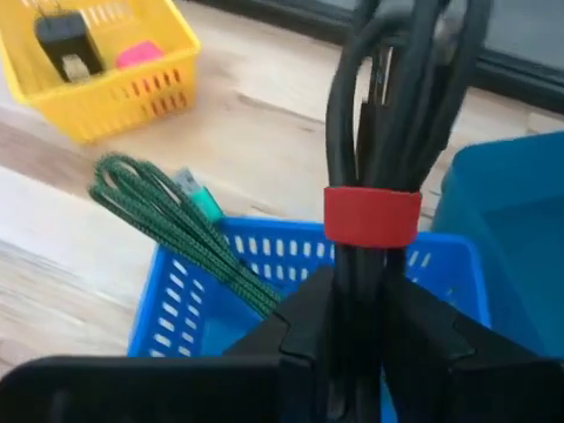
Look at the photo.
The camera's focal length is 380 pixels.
The distance separating point x=517, y=115 and the small blue basket seen at x=291, y=269 is roughly 244 millimetres.
The camera is separated from the small blue basket seen at x=291, y=269 by 214 millimetres.
Looking at point x=227, y=329 and point x=517, y=115, the camera sits closer to point x=227, y=329.
